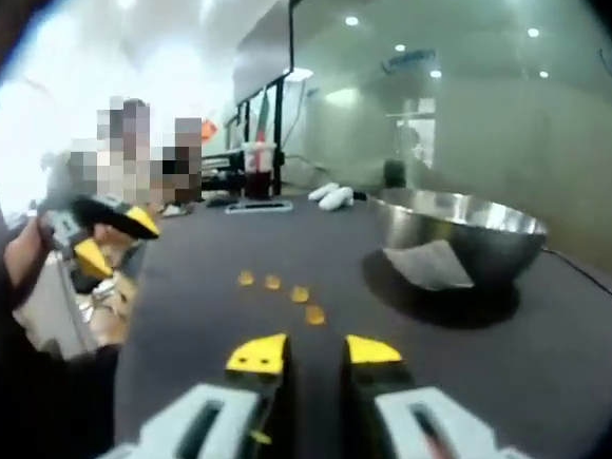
point-to-point distance pixel [203, 293]–the stainless steel bowl at [465, 244] ... 22.2 cm.
line length pixel [365, 210] to pixel [257, 384] ... 53.6 cm.
range to the stainless steel bowl at [465, 244] ... 11.3 cm.
